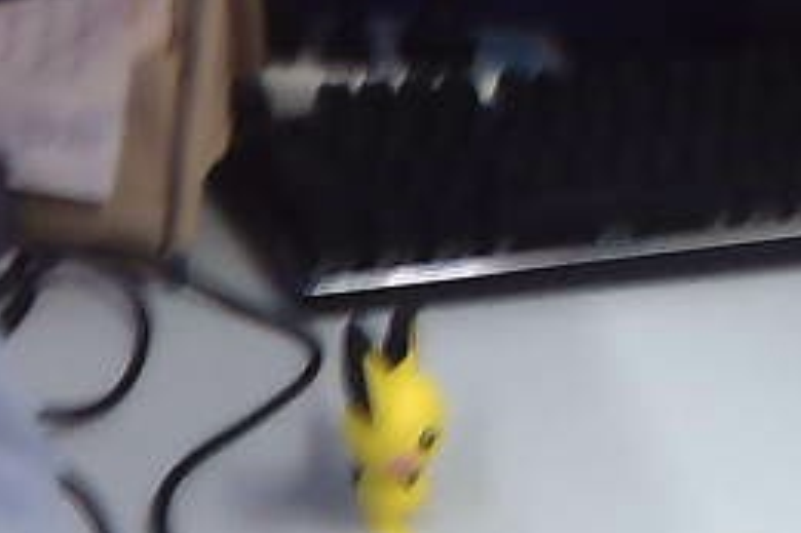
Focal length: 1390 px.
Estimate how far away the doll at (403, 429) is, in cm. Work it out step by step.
Physical span ~ 2.9 cm
Edge pixels: (343, 429), (445, 429)
Span in pixels = 445 - 343 = 102 px
Depth = focal length * physical span / span in pixels = 1390 * 2.9 / 102 = 39.5 cm
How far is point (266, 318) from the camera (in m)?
0.512
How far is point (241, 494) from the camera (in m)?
0.424
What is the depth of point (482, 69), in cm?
67.7
